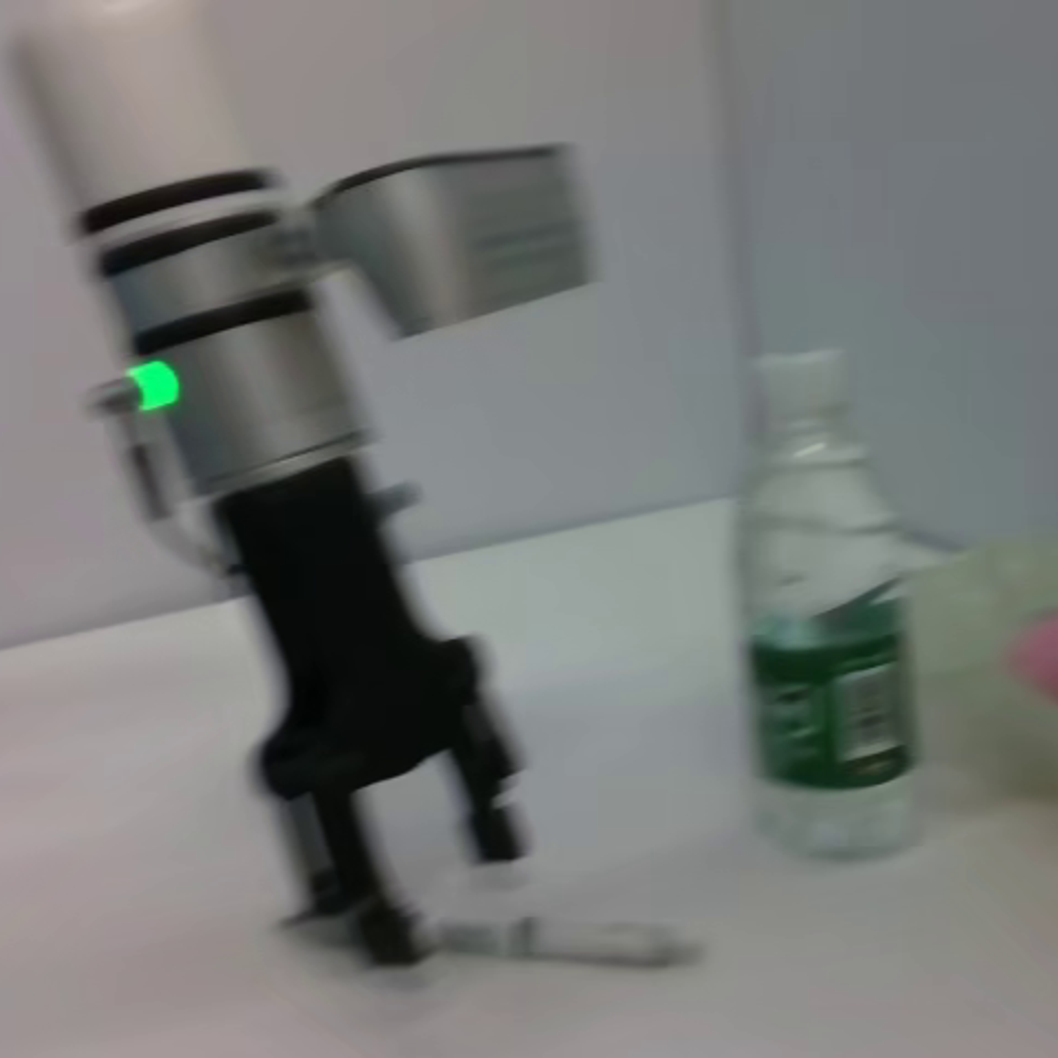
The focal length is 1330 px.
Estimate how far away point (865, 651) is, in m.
0.451
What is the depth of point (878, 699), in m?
0.456
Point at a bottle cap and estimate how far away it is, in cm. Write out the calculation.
Location: (803, 384)
Edges: (761, 389), (844, 381)
Size in the image = sqrt((844 - 761)^2 + (389 - 381)^2) = 83 px
True size: about 2.8 cm
Depth = focal length * true size / size in the image = 1330 * 2.8 / 83 = 44.9 cm
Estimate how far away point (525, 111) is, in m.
0.878
